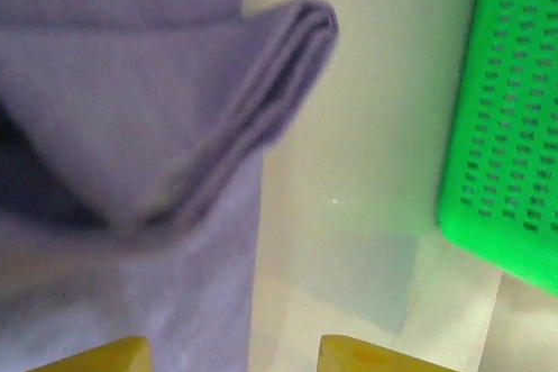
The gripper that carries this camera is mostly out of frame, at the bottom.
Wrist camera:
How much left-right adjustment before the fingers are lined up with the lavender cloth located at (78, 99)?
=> Maybe 1.2 in left.
